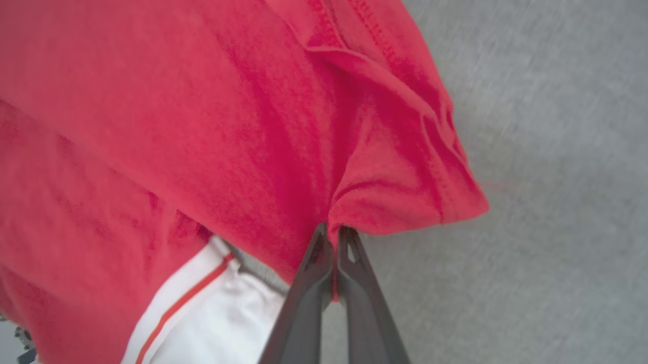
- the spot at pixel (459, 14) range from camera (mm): 112
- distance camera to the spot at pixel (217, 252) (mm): 135
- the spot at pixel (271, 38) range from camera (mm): 115
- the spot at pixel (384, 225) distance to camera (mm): 109
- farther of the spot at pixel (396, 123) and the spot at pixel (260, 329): spot at pixel (260, 329)
